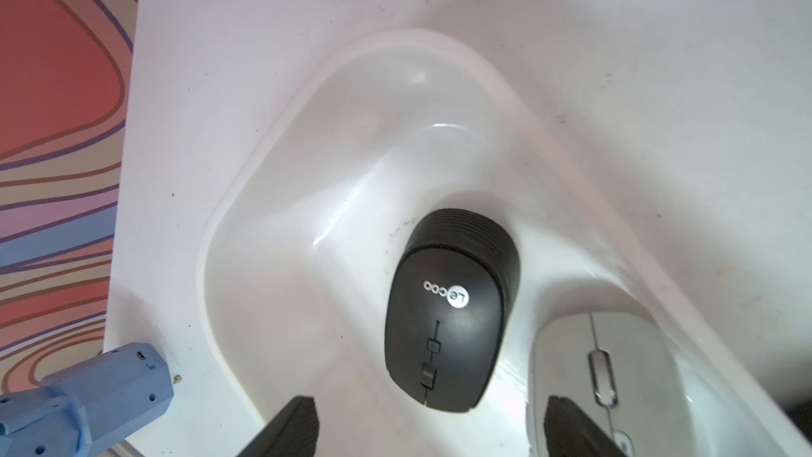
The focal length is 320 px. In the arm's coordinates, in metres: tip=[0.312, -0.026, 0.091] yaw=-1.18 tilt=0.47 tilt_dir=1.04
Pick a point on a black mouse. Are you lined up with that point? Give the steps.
Black mouse: at (447, 309)
Where the gripper would land: (463, 338)
Offset right in the picture ≈ -0.007 m
Offset up in the picture ≈ 0.013 m
Picture right, in the arm's axes = (cos(yaw), sin(yaw)) = (cos(-1.18), sin(-1.18)) = (0.381, -0.925)
Picture up, in the arm's axes = (-sin(yaw), cos(yaw)) = (0.925, 0.381)
Move = offset right * picture right + offset up * picture up = -0.007 * (0.381, -0.925) + 0.013 * (0.925, 0.381) = (0.009, 0.011) m
New position = tip + move = (0.312, -0.026) + (0.009, 0.011) = (0.321, -0.015) m
Length of the move = sqrt(0.009^2 + 0.011^2) = 0.014 m
Lined up (within 0.02 m)? 0.014 < 0.02, so yes
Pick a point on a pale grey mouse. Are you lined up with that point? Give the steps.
Pale grey mouse: at (604, 375)
Where the gripper would land: (463, 338)
Offset right in the picture ≈ 0.058 m
Offset up in the picture ≈ -0.006 m
Picture right, in the arm's axes = (cos(yaw), sin(yaw)) = (cos(-1.18), sin(-1.18)) = (0.381, -0.925)
Picture up, in the arm's axes = (-sin(yaw), cos(yaw)) = (0.925, 0.381)
Move = offset right * picture right + offset up * picture up = 0.058 * (0.381, -0.925) + (-0.006) * (0.925, 0.381) = (0.017, -0.056) m
New position = tip + move = (0.312, -0.026) + (0.017, -0.056) = (0.329, -0.082) m
Length of the move = sqrt(0.017^2 + (-0.056)^2) = 0.059 m
Lined up (within 0.02 m)? 0.059 >= 0.02, so no
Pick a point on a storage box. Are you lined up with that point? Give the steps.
Storage box: at (264, 159)
Where the gripper would land: (463, 338)
Offset right in the picture ≈ -0.078 m
Offset up in the picture ≈ 0.075 m
Picture right, in the arm's axes = (cos(yaw), sin(yaw)) = (cos(-1.18), sin(-1.18)) = (0.381, -0.925)
Picture up, in the arm's axes = (-sin(yaw), cos(yaw)) = (0.925, 0.381)
Move = offset right * picture right + offset up * picture up = -0.078 * (0.381, -0.925) + 0.075 * (0.925, 0.381) = (0.040, 0.101) m
New position = tip + move = (0.312, -0.026) + (0.040, 0.101) = (0.352, 0.075) m
Length of the move = sqrt(0.040^2 + 0.101^2) = 0.109 m
Lined up (within 0.02 m)? 0.109 >= 0.02, so no
